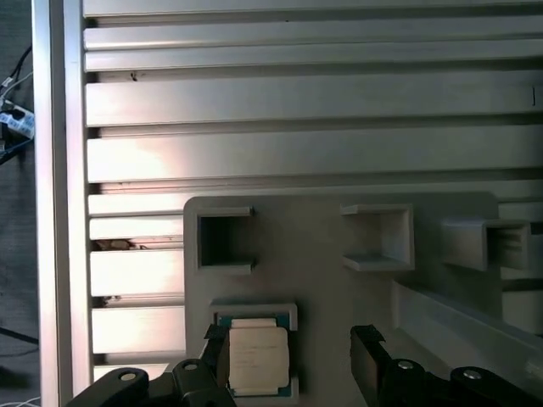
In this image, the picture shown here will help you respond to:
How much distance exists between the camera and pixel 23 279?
1.053 metres

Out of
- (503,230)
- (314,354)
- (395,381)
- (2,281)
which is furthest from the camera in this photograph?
(2,281)

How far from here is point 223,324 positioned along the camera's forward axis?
215mm

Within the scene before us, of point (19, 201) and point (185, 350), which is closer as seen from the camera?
point (185, 350)

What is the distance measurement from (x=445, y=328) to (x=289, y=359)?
10.4 centimetres

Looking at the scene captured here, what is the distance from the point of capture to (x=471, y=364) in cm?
14.2

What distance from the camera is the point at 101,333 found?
0.762 feet

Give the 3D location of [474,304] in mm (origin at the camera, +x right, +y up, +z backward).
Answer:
(141, -67, -230)

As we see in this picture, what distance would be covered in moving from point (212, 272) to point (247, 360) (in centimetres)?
6.6

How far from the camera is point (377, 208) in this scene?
0.628 feet

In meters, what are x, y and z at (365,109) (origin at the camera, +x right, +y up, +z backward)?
(0.067, 0.070, -0.238)

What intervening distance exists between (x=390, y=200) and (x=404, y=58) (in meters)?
0.103

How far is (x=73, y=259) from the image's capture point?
23.3 centimetres

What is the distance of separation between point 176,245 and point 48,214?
0.092 m

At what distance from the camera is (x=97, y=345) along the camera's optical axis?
0.232 metres

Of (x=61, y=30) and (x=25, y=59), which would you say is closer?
(x=61, y=30)

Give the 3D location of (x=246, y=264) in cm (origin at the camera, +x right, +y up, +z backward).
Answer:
(-1.4, -3.3, -19.2)

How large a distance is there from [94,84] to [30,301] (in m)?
1.106

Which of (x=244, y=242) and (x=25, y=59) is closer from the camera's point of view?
(x=244, y=242)

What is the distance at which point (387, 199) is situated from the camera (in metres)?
0.233

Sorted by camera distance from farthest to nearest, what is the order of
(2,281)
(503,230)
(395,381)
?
1. (2,281)
2. (503,230)
3. (395,381)

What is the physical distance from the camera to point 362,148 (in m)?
0.237

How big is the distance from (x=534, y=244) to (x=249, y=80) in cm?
23.5
